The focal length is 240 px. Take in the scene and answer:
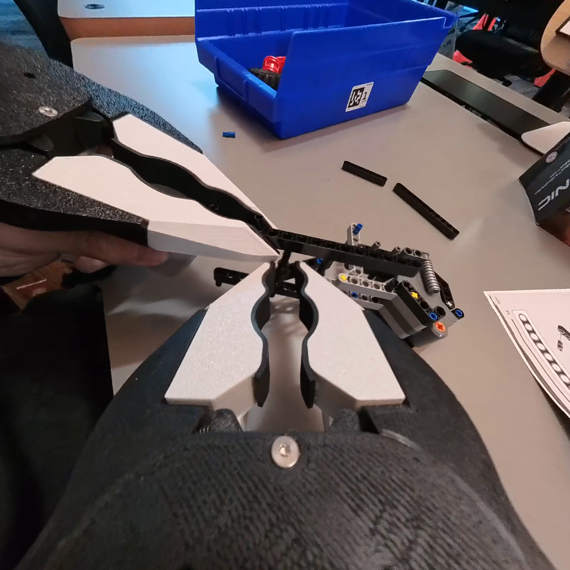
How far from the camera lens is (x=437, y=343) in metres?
0.182

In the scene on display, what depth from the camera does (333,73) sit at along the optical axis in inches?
10.94

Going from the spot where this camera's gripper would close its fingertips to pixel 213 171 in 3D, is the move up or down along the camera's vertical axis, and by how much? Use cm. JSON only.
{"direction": "up", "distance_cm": 4.7}

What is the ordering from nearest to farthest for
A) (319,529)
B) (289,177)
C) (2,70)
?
(319,529) < (2,70) < (289,177)

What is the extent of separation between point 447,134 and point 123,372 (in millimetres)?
496

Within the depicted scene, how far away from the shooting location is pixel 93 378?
152 mm

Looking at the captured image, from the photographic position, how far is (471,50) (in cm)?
161.5

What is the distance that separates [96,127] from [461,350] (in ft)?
0.865

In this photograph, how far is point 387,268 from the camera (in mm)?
137

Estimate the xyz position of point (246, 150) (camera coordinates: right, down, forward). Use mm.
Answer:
(-47, -166, 295)

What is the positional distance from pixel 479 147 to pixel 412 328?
14.00 inches

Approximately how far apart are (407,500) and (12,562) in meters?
0.170

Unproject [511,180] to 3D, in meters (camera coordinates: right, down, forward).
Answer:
(0.293, -0.136, 0.310)

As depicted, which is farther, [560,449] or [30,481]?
[560,449]

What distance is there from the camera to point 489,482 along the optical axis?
0.160 ft

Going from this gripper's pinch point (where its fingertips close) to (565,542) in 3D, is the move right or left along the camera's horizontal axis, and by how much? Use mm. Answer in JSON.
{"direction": "right", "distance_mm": 149}

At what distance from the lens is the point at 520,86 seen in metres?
1.719

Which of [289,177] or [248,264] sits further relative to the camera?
[289,177]

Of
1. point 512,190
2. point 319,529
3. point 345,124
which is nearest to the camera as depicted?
point 319,529

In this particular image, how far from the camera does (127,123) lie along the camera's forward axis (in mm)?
120

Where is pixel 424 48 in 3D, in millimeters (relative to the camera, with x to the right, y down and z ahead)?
(192, -324, 328)

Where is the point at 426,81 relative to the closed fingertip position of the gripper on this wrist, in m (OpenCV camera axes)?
(0.280, -0.389, 0.322)

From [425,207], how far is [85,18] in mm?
677

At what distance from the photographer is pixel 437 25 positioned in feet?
1.006

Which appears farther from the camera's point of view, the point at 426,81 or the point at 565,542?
the point at 426,81

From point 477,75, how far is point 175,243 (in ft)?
2.461

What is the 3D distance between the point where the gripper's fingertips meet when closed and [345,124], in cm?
31.0
